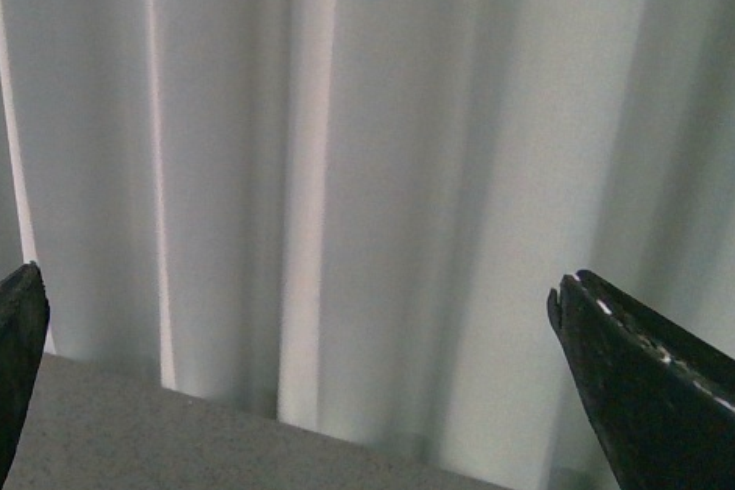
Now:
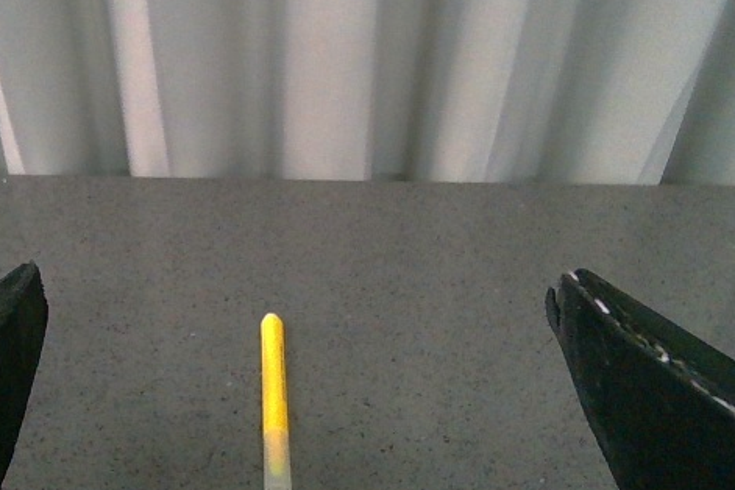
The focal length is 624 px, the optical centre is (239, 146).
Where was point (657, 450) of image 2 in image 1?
on the gripper
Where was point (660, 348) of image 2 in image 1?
on the gripper
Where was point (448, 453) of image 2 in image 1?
out of view
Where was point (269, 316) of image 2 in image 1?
out of view
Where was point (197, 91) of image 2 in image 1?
[358, 371]
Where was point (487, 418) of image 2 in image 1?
out of view
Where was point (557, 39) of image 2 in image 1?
out of view
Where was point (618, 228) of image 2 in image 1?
out of view
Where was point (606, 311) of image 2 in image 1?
on the gripper
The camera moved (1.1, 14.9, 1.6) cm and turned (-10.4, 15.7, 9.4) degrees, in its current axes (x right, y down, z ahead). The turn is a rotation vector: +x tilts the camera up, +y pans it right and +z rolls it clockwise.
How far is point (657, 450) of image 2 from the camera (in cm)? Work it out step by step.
Match in image 1: it moves with the camera, so can't triangulate
Estimated depth ~ 7.7 cm
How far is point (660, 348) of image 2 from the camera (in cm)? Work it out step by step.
Match in image 1: it moves with the camera, so can't triangulate
Estimated depth ~ 7.7 cm
